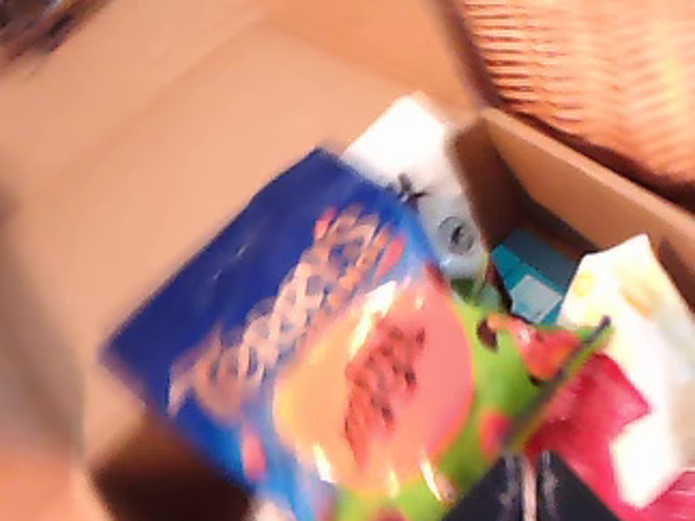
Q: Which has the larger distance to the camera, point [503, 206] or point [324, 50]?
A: Point [324, 50]
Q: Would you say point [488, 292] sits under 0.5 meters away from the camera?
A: Yep
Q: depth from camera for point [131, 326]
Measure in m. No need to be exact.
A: 0.36 meters
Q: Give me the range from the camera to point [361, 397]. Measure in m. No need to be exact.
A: 0.28 meters
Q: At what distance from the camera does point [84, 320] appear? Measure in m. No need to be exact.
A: 0.41 meters
